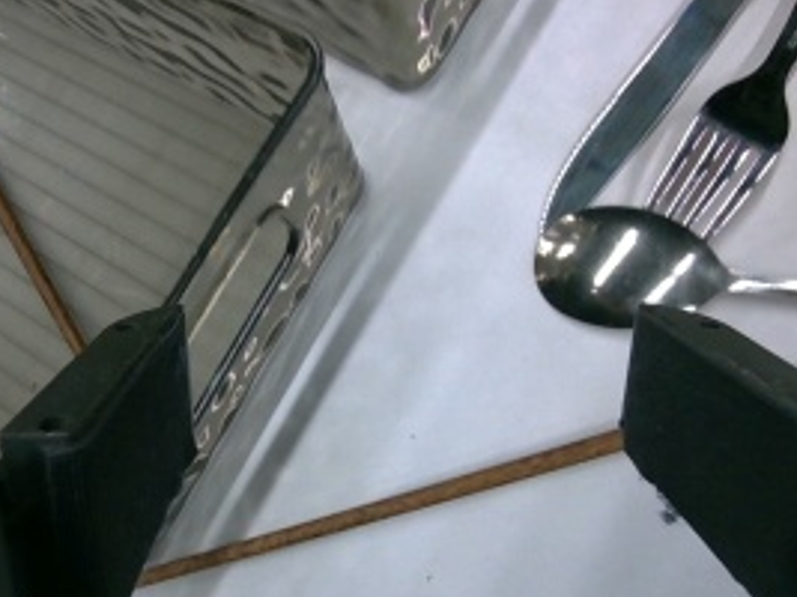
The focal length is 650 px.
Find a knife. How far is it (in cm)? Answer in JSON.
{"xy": [646, 97], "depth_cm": 20.3}
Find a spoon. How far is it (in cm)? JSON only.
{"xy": [619, 261], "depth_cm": 19.8}
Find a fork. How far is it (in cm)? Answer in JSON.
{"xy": [723, 156], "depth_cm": 18.5}
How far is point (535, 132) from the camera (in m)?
0.212
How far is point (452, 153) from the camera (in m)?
0.216
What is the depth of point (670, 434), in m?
0.089
